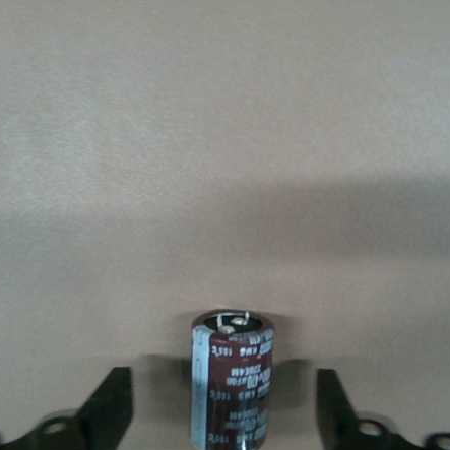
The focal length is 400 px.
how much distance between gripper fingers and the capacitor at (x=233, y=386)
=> About 0.034 m.
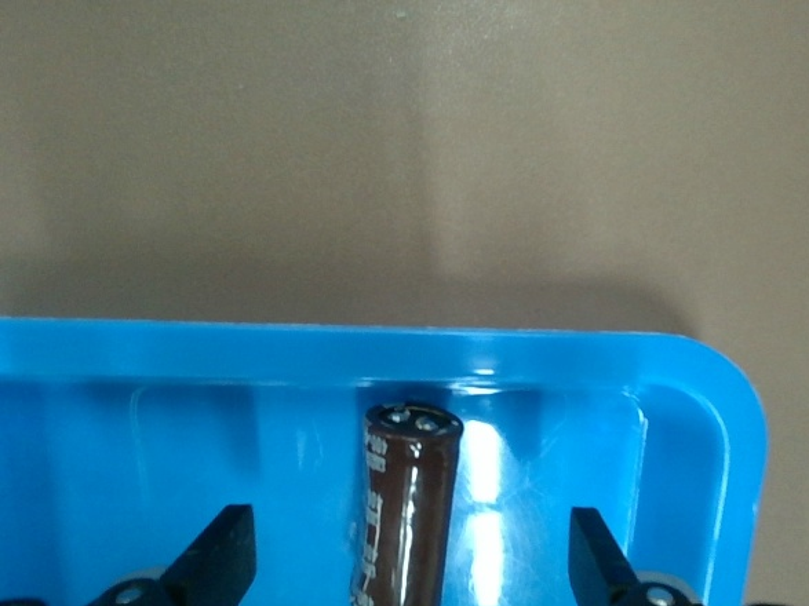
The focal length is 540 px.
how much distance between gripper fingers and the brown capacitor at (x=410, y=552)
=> About 0.013 m.
